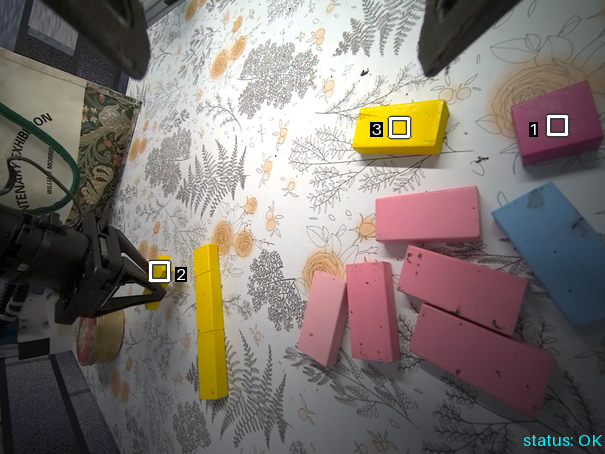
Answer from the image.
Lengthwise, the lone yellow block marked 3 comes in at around 6cm.
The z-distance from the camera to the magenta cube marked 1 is 14cm.
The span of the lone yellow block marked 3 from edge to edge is 3cm.
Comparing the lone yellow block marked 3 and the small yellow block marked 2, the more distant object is the small yellow block.
